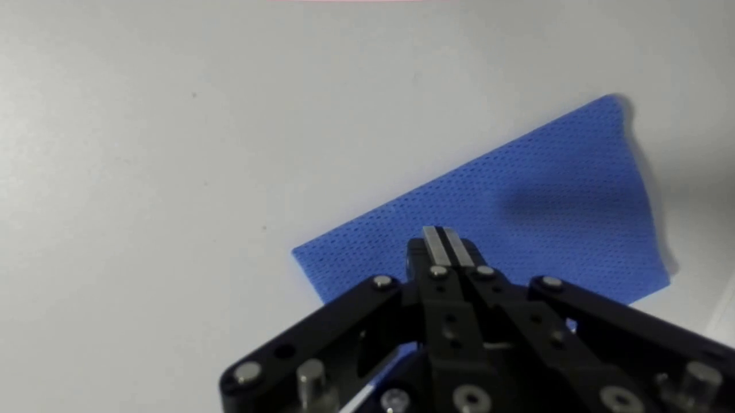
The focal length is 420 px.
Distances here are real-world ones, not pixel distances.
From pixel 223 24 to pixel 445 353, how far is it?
0.584ft

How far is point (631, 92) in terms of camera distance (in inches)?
9.25

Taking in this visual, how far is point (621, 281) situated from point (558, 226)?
0.195 feet

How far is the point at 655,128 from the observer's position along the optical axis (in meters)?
0.243

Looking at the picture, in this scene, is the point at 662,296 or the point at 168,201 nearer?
the point at 168,201

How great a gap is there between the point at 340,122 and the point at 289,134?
27 mm

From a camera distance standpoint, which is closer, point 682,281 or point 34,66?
point 34,66

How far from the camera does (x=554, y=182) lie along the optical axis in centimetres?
23.4

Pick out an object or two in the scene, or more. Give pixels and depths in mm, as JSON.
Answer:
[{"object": "blue cloth", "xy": [551, 217], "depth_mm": 240}]

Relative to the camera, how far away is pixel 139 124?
0.663ft

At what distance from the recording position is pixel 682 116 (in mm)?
244

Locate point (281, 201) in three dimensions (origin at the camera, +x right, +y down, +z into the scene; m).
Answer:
(-0.047, -0.003, 0.224)

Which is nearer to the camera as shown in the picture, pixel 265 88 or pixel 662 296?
pixel 265 88

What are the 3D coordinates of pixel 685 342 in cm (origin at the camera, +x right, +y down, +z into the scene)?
(7.7, 3.3, 10.2)

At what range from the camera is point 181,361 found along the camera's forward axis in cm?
24.3

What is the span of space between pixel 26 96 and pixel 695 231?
1.233 ft

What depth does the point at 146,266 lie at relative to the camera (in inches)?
8.80

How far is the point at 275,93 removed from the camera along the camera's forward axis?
0.681 feet
